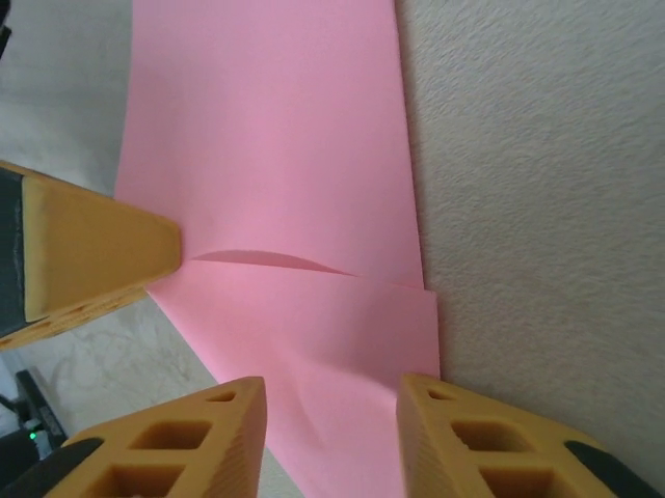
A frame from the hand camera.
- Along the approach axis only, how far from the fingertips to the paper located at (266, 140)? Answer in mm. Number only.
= 45
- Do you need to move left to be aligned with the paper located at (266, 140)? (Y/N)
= Y.
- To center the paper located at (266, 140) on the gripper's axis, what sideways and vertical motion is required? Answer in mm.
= left by 19, then up by 48
